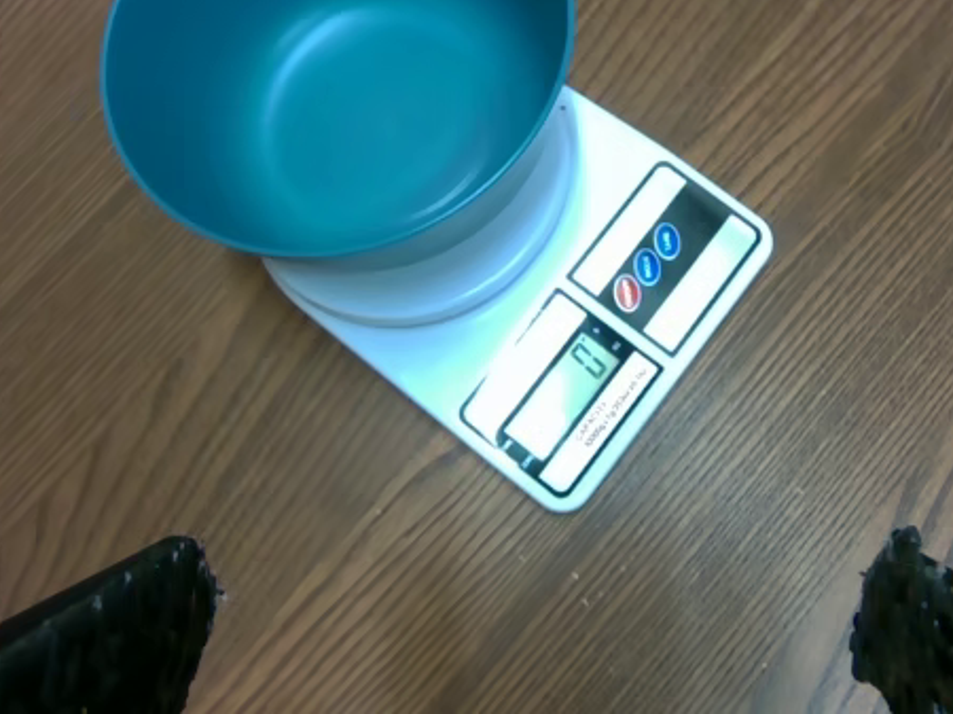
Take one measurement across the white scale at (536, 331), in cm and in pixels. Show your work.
Physical size ≈ 15.0 cm
Edge pixels: (412, 400), (632, 128)
Apparent size = √((632 - 412)² + (400 - 128)²) = 350 px
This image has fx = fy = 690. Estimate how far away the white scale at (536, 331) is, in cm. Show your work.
Depth = focal length × physical size / apparent size = 690 × 15.0 / 350 = 29.6 cm
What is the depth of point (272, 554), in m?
0.292
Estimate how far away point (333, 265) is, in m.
0.238
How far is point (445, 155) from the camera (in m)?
0.289
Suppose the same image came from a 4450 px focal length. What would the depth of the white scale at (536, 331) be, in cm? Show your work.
Depth = focal length × physical size / apparent size = 4450 × 15.0 / 350 = 190.7 cm
